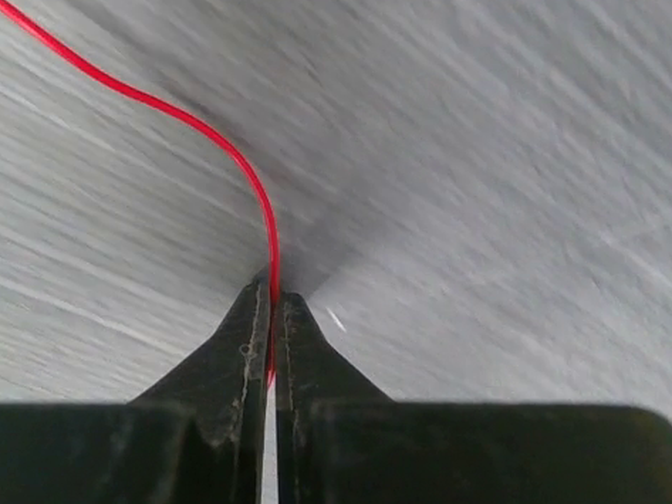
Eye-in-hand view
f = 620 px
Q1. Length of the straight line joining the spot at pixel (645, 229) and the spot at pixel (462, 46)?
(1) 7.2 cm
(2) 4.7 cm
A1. (1)

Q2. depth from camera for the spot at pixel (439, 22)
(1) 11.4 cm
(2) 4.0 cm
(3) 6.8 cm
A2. (1)

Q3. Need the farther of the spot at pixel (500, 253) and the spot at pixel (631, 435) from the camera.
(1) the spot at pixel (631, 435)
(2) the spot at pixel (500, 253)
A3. (2)

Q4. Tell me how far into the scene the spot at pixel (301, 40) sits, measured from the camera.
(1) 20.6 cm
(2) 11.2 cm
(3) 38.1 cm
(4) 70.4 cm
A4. (2)

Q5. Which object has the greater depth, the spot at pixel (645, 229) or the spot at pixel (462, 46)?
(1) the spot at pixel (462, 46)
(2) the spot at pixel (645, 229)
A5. (2)

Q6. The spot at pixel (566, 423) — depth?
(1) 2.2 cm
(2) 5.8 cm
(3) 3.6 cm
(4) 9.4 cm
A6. (3)

